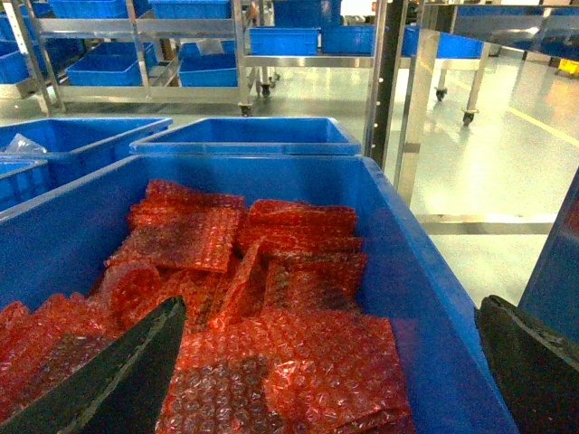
Could you tell me how far apart the surface at (523, 372) and the steel post near (416, 100) really are? Answer in inches. Number only. 29.0
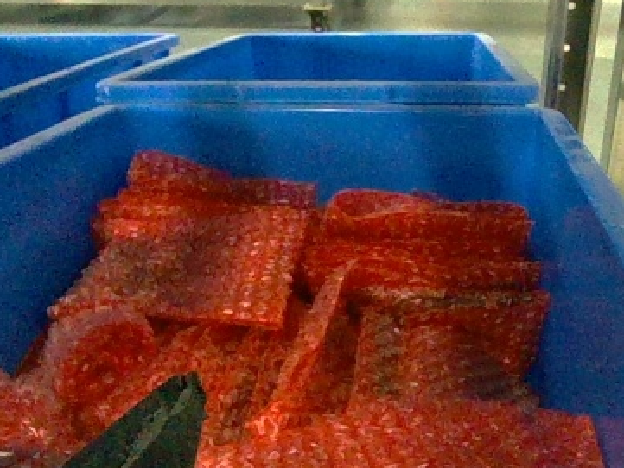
Could you tell me how far apart the red bubble-wrap bags near (370, 380) and the surface at (303, 57) really are? Answer in inches. Number only. 27.6
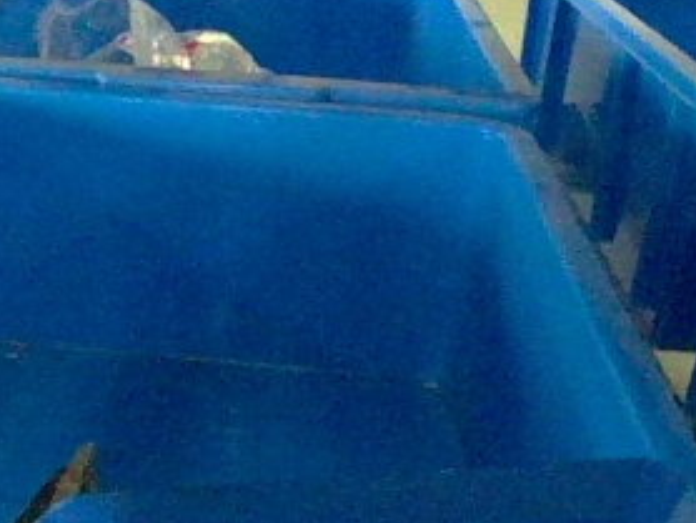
Could you tell me how far apart the surface at (484, 118) and the surface at (599, 436) really are? Answer in inches. Number only. 9.2
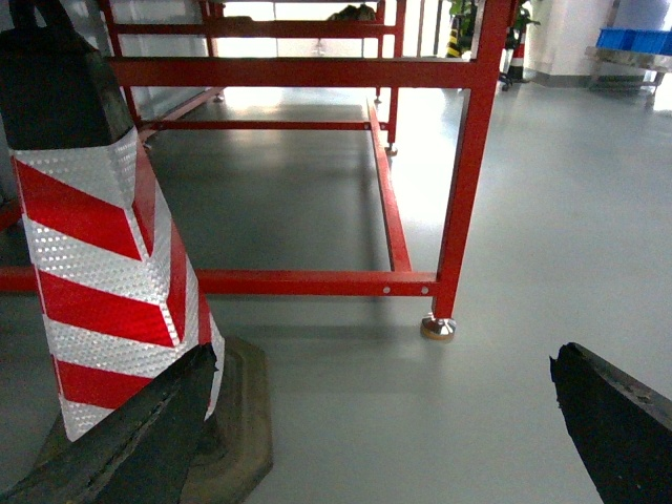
Could you tell me how far apart the surface at (416, 337) and the cone near (106, 264) really are? Answer in inches. Number only. 25.1
